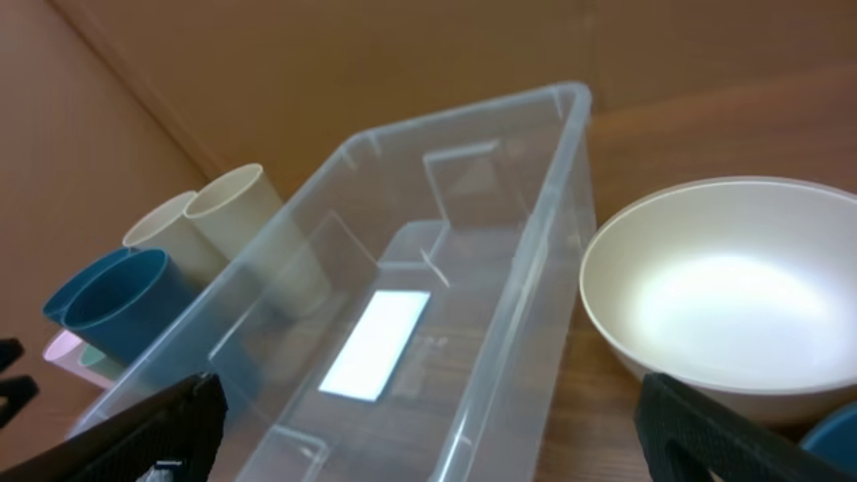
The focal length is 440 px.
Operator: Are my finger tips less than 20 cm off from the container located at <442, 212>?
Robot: No.
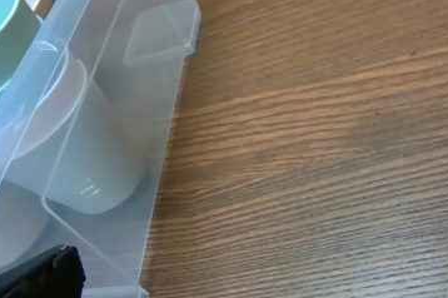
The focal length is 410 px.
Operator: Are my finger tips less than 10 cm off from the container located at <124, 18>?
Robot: No.
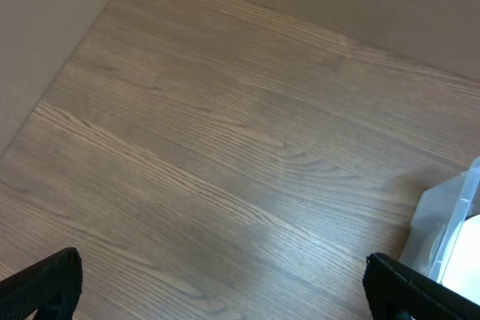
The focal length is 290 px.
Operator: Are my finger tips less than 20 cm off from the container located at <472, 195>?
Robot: No.
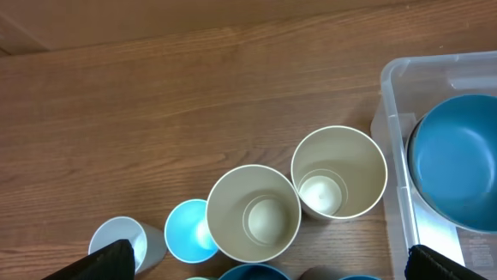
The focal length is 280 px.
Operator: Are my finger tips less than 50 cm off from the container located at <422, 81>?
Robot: Yes.
